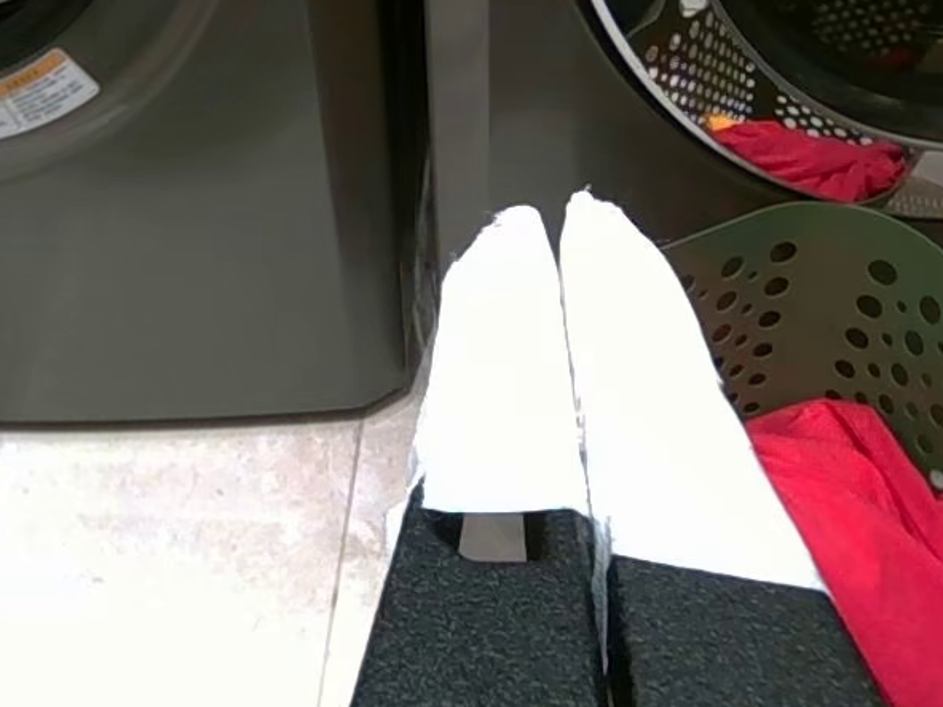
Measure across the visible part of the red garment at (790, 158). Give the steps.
Physical size ≈ 11.7 cm
Opposite edges: (722, 145), (899, 180)
Size in pixels = √((899 − 722)² + (180 − 145)²) = 180 px
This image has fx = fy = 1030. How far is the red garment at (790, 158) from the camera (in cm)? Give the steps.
Distance = focal length × physical size / size in pixels = 1030 × 11.7 / 180 = 67.0 cm
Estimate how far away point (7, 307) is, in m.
0.793
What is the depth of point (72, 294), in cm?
78.8
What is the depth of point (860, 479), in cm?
67.9
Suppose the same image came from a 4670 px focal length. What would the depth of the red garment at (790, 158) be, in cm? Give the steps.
Distance = focal length × physical size / size in pixels = 4670 × 11.7 / 180 = 303.6 cm
